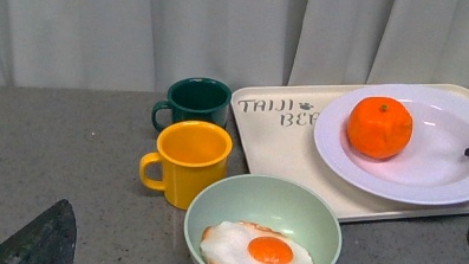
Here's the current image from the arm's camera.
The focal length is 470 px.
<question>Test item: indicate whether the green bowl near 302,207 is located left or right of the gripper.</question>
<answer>Right</answer>
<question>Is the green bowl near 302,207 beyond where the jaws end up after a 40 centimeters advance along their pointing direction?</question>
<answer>No</answer>
